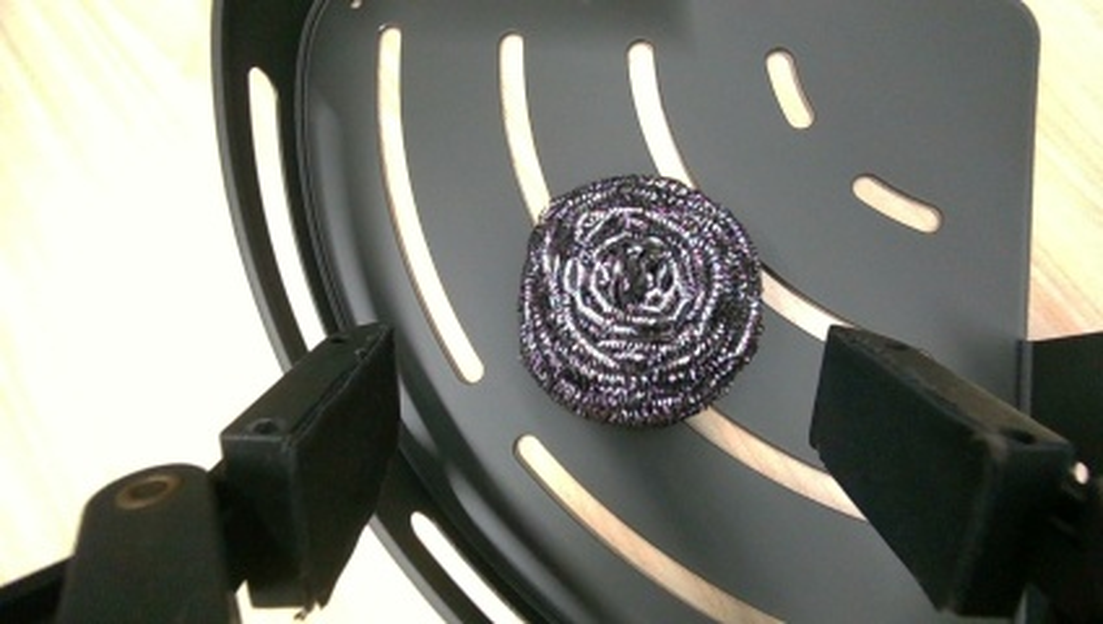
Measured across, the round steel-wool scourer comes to 5.3 cm.
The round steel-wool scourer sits 12.2 cm from the camera.
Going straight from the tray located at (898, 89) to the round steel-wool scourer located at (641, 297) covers 10.6 cm.
